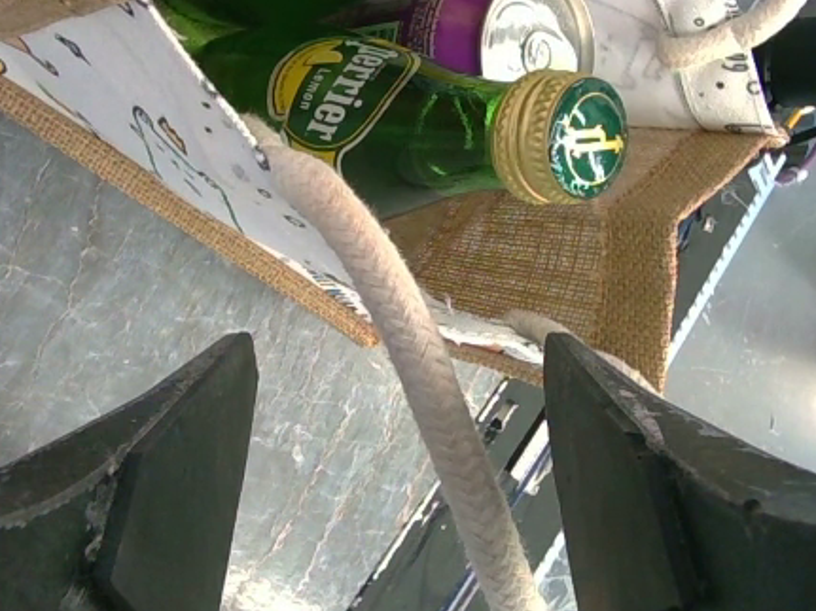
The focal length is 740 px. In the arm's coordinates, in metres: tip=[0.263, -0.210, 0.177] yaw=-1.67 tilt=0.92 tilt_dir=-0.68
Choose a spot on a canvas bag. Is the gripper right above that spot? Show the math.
Canvas bag: at (587, 260)
Where the gripper would land: (143, 249)
Error right in the image ≈ 0.121 m
Error up in the image ≈ -0.002 m
Image right, in the arm's axes = (cos(yaw), sin(yaw)) = (cos(-1.67), sin(-1.67)) = (-0.099, -0.995)
Image up, in the arm's axes = (-sin(yaw), cos(yaw)) = (0.995, -0.099)
Move = error right × image right + error up × image up = 0.121 × (-0.099, -0.995) + (-0.002) × (0.995, -0.099) = (-0.014, -0.120) m
Goal = tip + move = (0.263, -0.210) + (-0.014, -0.120) = (0.249, -0.330) m
Length of the move = √((-0.014)² + (-0.120)²) = 0.121 m
Lined up (within 0.02 m)? 0.121 ≥ 0.02, so no
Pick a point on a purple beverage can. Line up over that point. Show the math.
Purple beverage can: at (502, 17)
Where the gripper would land: (143, 249)
Error right in the image ≈ 0.080 m
Error up in the image ≈ 0.077 m
Image right, in the arm's axes = (cos(yaw), sin(yaw)) = (cos(-1.67), sin(-1.67)) = (-0.099, -0.995)
Image up, in the arm's axes = (-sin(yaw), cos(yaw)) = (0.995, -0.099)
Move = error right × image right + error up × image up = 0.080 × (-0.099, -0.995) + 0.077 × (0.995, -0.099) = (0.069, -0.087) m
Goal = tip + move = (0.263, -0.210) + (0.069, -0.087) = (0.332, -0.297) m
Length of the move = √(0.069² + (-0.087)²) = 0.111 m
Lined up before moving (within 0.02 m)? 0.111 ≥ 0.02, so no
